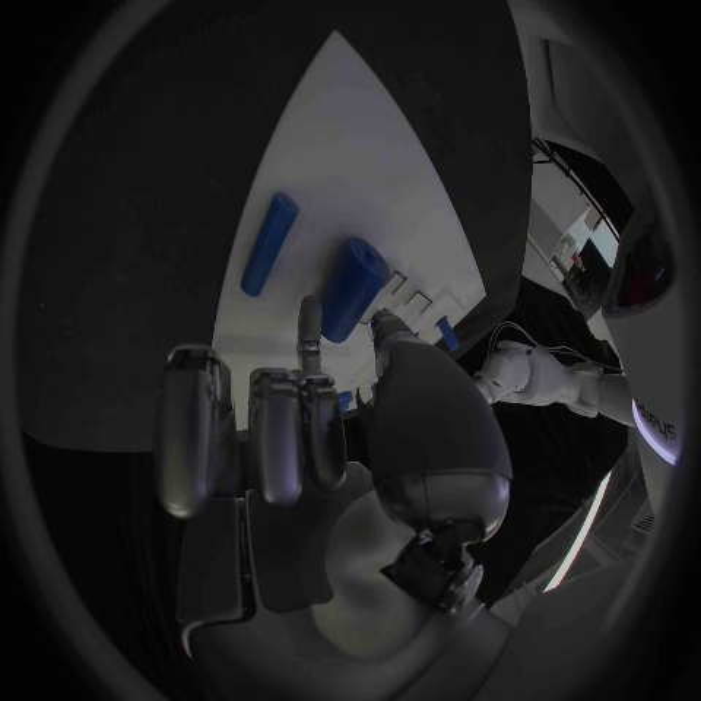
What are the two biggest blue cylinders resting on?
A white tabletop
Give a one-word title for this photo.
Robotics
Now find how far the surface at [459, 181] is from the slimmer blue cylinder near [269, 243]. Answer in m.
0.139 m
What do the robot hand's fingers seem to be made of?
Metal or hard plastic
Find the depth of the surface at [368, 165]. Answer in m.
0.088 m
